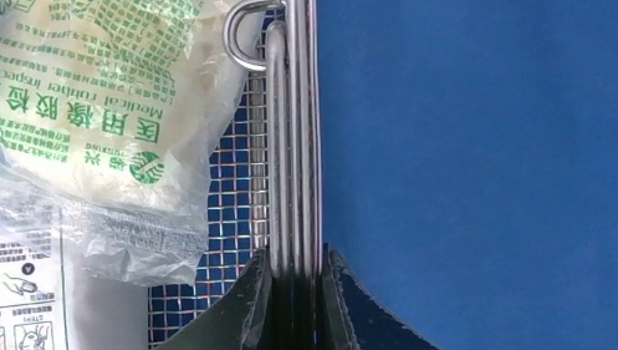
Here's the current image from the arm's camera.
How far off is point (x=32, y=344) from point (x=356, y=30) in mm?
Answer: 149 mm
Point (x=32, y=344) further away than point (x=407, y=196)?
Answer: no
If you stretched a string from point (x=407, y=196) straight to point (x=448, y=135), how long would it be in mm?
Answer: 27 mm
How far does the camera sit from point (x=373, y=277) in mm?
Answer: 201 mm
